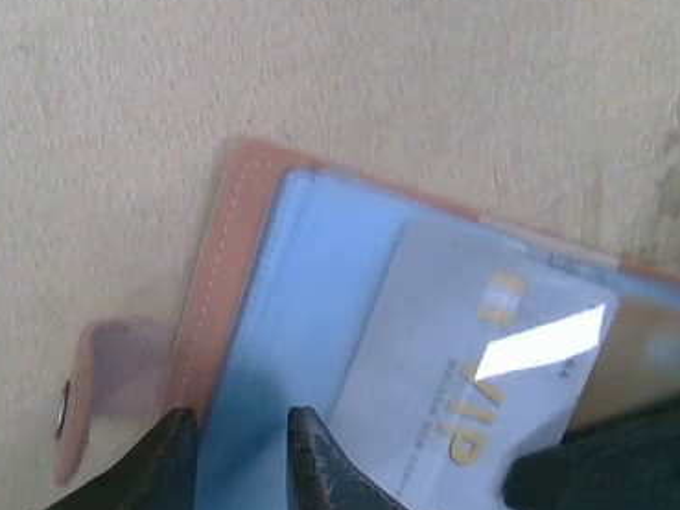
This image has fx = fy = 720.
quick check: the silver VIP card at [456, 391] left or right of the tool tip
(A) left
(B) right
B

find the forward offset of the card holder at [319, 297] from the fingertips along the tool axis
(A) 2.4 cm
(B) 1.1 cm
A

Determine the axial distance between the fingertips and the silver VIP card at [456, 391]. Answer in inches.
0.6 in

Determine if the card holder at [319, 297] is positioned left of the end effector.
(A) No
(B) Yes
A

